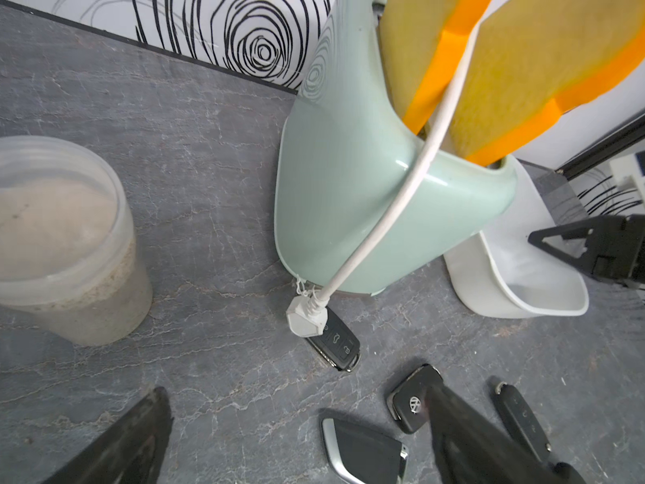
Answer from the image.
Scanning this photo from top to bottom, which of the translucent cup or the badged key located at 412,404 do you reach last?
the badged key

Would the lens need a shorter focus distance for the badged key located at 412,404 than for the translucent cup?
no

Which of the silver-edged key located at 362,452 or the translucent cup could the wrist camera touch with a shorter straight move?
the translucent cup

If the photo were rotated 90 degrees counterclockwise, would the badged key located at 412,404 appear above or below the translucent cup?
above

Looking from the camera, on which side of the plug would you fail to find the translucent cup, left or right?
right

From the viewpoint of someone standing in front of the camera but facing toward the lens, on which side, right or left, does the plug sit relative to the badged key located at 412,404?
right

